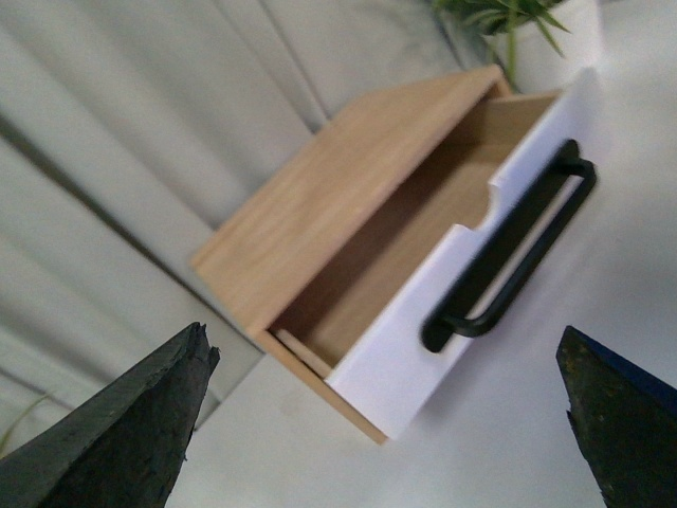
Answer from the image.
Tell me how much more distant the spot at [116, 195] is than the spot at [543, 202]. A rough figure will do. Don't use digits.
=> Nineteen centimetres.
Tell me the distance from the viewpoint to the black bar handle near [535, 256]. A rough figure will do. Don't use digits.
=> Twenty-eight centimetres.
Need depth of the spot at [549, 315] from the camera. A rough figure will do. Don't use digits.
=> Forty-three centimetres.
